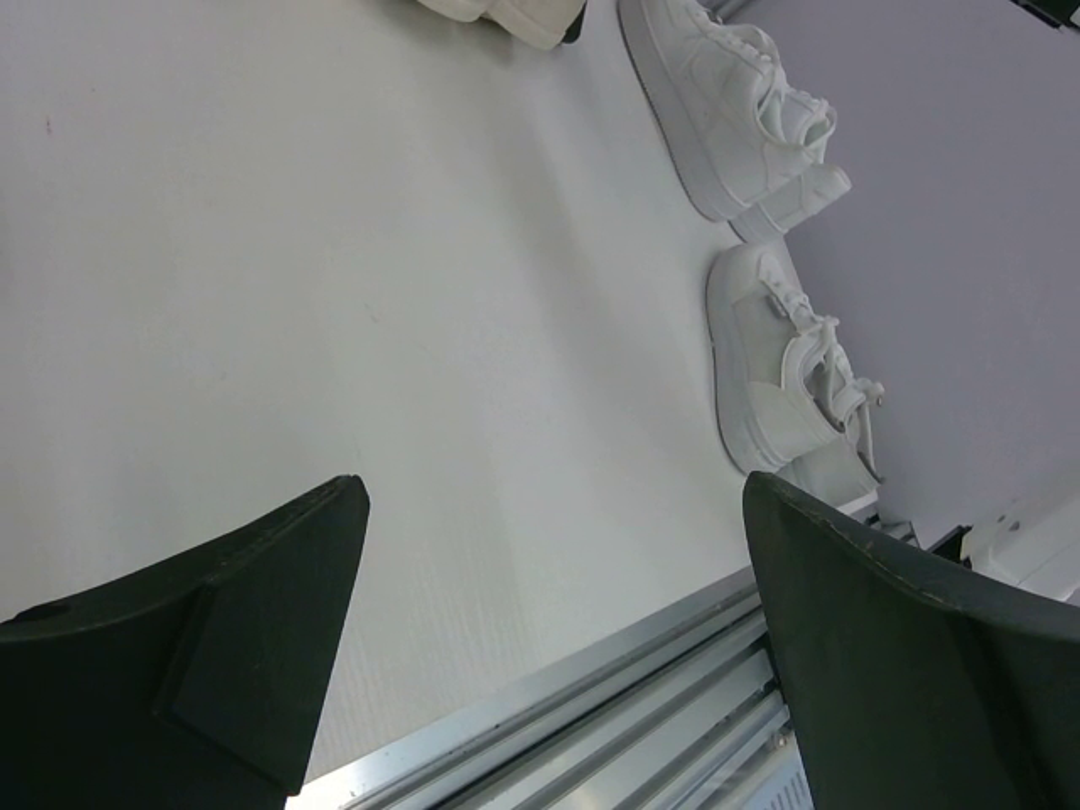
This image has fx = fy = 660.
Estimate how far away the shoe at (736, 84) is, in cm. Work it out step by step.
True size ≈ 12.3 cm
Edge pixels: (657, 117), (780, 67)
Apparent size = √((780 - 657)² + (117 - 67)²) = 133 px
Depth = focal length × true size / apparent size = 660 × 12.3 / 133 = 61.0 cm
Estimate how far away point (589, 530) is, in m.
0.403
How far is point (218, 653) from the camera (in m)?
0.086
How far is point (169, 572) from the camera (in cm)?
9.1
